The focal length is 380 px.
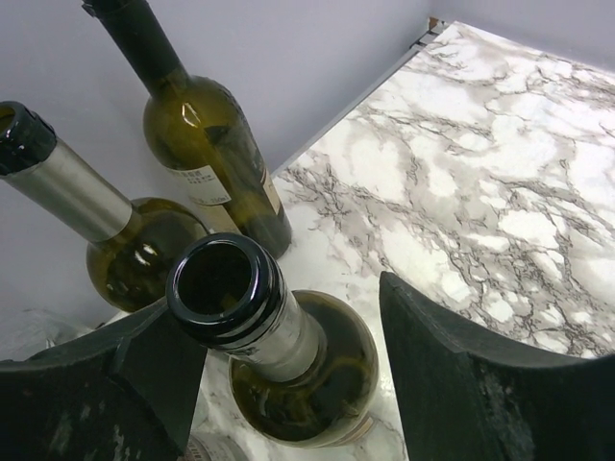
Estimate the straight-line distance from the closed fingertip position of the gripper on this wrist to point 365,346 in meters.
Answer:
0.05

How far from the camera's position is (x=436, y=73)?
519 millimetres

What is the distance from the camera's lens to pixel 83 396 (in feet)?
0.21

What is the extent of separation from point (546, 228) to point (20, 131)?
0.43 metres

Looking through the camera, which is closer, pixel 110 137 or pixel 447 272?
pixel 110 137

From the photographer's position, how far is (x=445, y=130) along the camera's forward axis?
0.47 m

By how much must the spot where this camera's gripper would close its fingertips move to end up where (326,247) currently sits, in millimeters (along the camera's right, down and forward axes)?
(23, -4, 269)

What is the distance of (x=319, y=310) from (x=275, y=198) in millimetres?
207

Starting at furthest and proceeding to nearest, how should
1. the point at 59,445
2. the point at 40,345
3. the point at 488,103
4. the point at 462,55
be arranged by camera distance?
the point at 462,55 → the point at 488,103 → the point at 40,345 → the point at 59,445

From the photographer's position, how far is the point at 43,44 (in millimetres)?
264

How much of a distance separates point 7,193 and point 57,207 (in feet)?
0.63

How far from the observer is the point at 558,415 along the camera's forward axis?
0.05 metres

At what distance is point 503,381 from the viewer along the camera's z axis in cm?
5.3

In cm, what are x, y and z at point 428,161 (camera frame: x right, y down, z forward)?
(14.0, -8.5, 44.9)

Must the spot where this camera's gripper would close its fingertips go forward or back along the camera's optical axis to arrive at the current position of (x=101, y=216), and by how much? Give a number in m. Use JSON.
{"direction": "forward", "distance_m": 0.030}

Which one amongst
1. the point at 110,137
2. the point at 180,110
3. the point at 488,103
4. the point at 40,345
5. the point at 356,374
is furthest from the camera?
the point at 488,103

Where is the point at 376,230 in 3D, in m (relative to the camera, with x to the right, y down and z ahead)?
(0.073, -0.003, 0.417)

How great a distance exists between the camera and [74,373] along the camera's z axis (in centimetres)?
6.1

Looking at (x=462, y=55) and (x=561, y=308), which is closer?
(x=561, y=308)

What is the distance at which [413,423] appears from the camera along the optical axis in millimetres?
100

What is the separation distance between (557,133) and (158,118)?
436mm

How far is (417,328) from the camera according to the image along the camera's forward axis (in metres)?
0.10

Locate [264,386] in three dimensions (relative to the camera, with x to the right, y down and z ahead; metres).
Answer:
(-0.019, 0.065, 0.160)

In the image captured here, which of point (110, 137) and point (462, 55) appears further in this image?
point (462, 55)

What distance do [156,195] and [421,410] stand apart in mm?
379

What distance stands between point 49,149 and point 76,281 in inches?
11.97

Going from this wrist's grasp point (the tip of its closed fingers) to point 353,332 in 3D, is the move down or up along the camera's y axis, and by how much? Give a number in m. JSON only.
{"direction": "down", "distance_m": 0.025}
